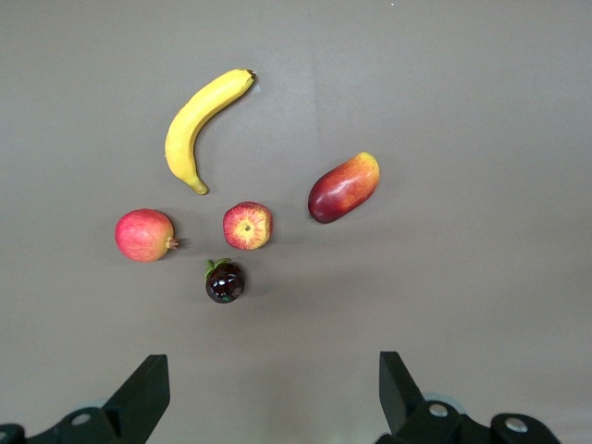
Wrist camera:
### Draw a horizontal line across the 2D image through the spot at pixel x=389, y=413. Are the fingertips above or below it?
Above.

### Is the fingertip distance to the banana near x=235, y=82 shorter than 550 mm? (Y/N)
Y.

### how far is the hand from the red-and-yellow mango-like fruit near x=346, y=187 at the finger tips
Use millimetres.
358 mm.

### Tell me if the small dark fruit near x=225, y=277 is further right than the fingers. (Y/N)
N.

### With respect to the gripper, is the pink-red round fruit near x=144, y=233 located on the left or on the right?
Left.

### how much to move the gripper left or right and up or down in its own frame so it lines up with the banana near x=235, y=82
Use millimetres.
Left by 76 mm, up by 227 mm.

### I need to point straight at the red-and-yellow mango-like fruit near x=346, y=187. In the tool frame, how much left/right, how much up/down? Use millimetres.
Right by 75 mm, up by 86 mm.

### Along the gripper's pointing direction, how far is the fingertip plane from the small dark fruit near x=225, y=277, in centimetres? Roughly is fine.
36 cm.

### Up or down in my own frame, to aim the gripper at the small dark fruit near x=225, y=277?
Down.

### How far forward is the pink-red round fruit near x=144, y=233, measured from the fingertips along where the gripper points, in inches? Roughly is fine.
13 in.

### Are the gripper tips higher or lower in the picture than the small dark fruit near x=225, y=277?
Lower.

